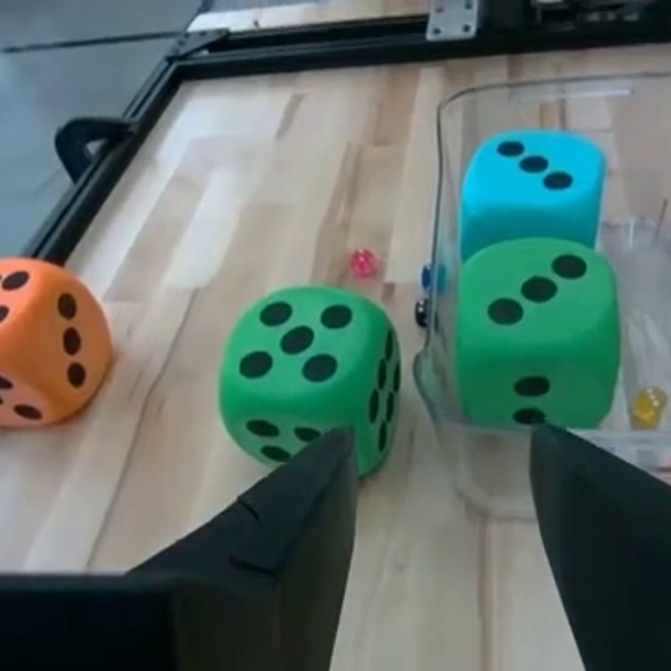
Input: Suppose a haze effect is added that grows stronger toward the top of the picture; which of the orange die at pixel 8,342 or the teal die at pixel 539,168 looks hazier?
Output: The teal die.
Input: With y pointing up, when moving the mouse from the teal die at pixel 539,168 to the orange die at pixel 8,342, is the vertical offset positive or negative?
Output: Negative.
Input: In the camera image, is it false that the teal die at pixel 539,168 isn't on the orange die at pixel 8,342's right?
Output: Yes.
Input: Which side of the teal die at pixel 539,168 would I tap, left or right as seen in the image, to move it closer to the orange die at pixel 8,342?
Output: Right.
